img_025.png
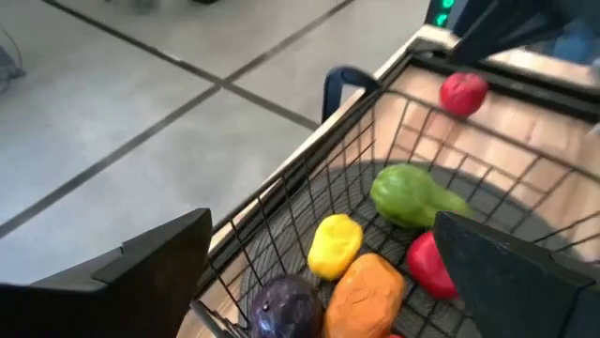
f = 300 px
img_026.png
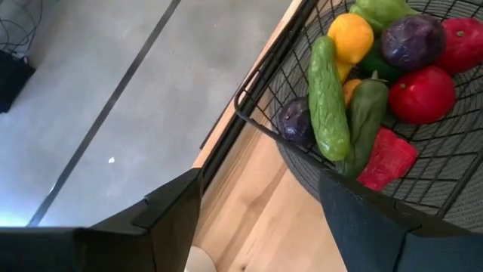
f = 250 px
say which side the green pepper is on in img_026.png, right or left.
right

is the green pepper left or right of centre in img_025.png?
right

